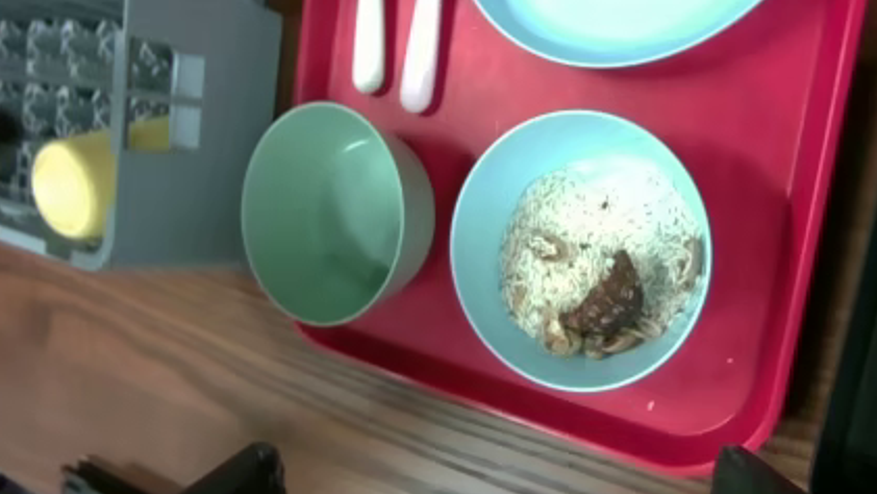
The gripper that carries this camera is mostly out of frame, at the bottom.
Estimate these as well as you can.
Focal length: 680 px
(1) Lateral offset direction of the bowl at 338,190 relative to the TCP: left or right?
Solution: left
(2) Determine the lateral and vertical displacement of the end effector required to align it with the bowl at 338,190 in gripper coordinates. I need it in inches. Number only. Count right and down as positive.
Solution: (-3.8, 3.1)
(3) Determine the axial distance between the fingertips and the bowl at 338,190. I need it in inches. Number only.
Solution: 12.0
